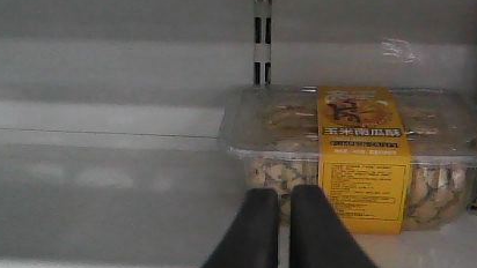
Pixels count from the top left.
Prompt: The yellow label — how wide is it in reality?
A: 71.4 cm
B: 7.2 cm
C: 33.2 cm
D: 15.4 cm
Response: B

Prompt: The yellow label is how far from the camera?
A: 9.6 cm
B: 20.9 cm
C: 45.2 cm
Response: C

